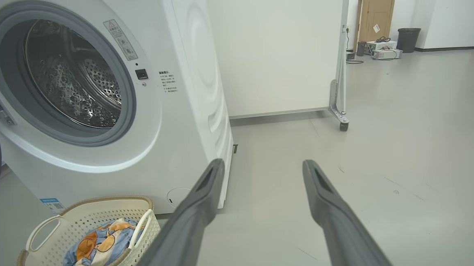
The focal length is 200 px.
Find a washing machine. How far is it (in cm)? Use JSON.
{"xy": [136, 85], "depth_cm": 40.7}
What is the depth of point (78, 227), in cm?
50.6
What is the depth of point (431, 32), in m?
2.080
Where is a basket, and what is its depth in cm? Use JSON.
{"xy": [40, 260], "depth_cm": 41.2}
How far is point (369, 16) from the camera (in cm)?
221.2
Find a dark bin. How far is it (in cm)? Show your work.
Location: (407, 39)
Endpoints: (407, 52), (409, 28)
Size in the image = sqrt((409 - 407)^2 + (52 - 28)^2) = 24 px
Actual size: about 24.9 cm
Distance = focal length * actual size / size in the image = 200 * 24.9 / 24 = 207.5 cm
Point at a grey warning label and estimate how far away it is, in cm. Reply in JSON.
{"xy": [111, 25], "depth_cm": 35.0}
